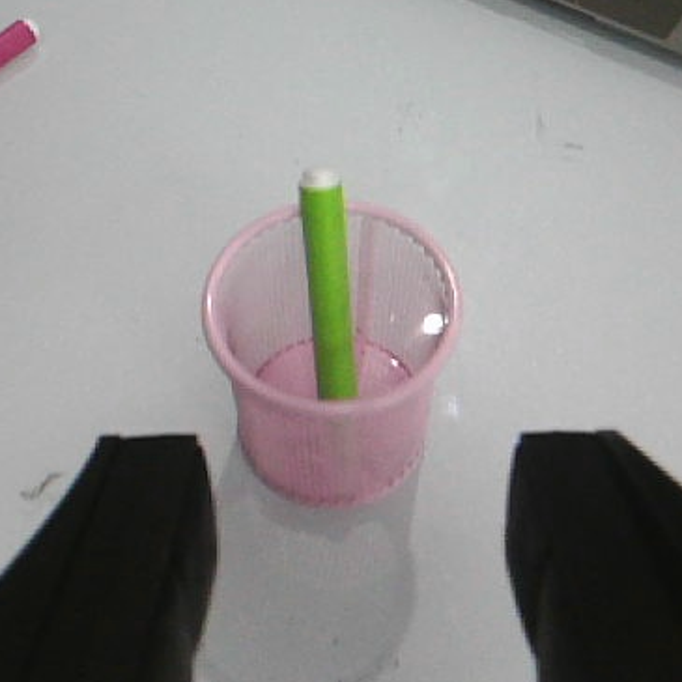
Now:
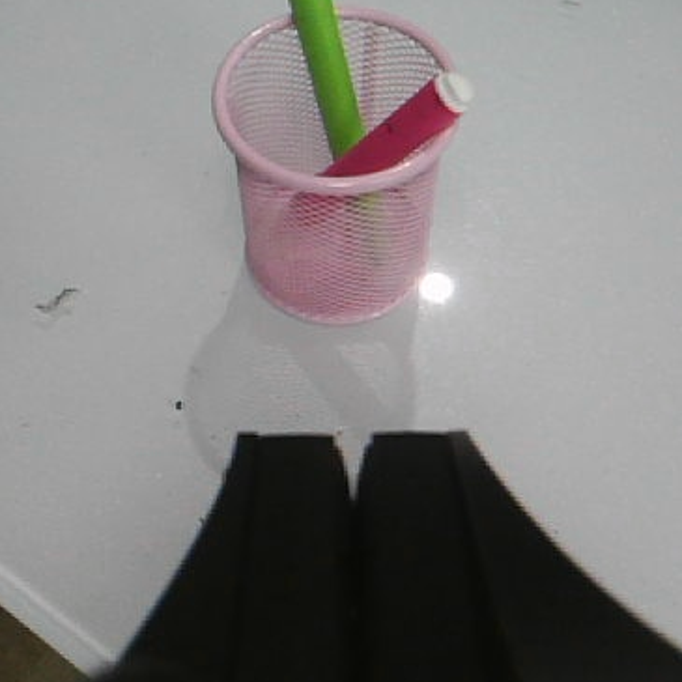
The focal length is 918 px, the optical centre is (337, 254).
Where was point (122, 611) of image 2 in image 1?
out of view
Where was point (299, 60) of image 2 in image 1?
[294, 248]
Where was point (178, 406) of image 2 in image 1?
hidden
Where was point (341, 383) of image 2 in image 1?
[336, 581]
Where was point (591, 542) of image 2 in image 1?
out of view
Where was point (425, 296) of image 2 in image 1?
[424, 478]
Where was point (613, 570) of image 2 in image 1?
out of view
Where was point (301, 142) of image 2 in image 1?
[297, 317]
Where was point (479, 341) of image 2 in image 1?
[480, 531]
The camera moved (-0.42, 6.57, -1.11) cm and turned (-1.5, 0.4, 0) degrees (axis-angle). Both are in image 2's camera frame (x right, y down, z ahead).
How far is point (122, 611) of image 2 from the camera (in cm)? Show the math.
In image 1: out of view, so can't triangulate
Estimated depth ≈ 32.7 cm
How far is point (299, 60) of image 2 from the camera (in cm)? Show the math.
In image 1: (294, 248)
Lens distortion: small
Corrected for the turn = (294, 248) rotated by (1.5, -0.4, 0) degrees = (288, 224)
Shift in y = 224 - 60 = 164 px
Pixels from centre = 224 - 254 = -30 px
Depth = (focal length × move down - pixels from centre × move ahead) / shift = (918 × 6.57 - (-30) × (-1.11)) / 164 = (6031.26 - 33.3) / 164 = 5997.96 / 164 = 36.6 cm
